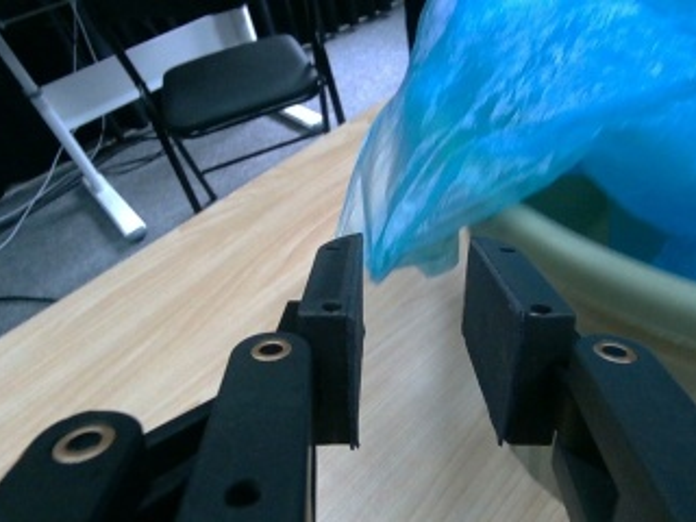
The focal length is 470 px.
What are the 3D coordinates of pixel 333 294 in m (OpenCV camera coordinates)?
(-0.002, 0.006, 0.082)

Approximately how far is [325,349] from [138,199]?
1.830m

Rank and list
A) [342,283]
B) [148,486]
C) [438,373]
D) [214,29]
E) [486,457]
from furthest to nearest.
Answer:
1. [214,29]
2. [438,373]
3. [486,457]
4. [342,283]
5. [148,486]

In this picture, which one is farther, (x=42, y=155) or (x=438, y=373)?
(x=42, y=155)

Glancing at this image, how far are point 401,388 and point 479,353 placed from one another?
0.733 ft

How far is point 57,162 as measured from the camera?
1912 mm

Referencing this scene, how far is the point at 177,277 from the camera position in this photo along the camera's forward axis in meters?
0.431

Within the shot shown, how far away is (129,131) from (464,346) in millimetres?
2100

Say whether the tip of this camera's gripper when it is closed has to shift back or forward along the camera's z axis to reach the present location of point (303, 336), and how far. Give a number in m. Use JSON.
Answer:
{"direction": "back", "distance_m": 0.036}

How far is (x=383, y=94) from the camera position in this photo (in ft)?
6.291

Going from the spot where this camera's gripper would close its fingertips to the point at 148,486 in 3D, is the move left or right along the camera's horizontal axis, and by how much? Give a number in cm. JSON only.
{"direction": "left", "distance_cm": 4.1}

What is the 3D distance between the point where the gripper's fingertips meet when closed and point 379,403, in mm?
210

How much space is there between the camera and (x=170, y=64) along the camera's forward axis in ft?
5.756

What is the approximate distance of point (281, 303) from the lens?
383 millimetres

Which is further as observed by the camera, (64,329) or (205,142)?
(205,142)

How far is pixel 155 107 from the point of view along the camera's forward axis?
1097mm

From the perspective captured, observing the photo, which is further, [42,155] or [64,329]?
[42,155]

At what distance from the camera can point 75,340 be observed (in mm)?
402

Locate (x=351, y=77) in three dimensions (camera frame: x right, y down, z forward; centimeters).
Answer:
(1.8, -81.2, 208.8)

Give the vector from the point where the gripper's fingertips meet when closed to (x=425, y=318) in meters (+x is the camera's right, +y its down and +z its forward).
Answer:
(0.041, 0.034, 0.231)

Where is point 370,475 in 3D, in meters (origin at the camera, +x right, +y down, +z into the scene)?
(0.014, 0.125, 0.274)

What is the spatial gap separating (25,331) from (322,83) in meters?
0.895

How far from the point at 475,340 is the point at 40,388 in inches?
15.27

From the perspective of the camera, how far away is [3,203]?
6.079 feet

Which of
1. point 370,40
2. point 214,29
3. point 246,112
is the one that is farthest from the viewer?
point 370,40

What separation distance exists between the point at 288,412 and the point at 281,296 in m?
0.332

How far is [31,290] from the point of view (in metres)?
1.472
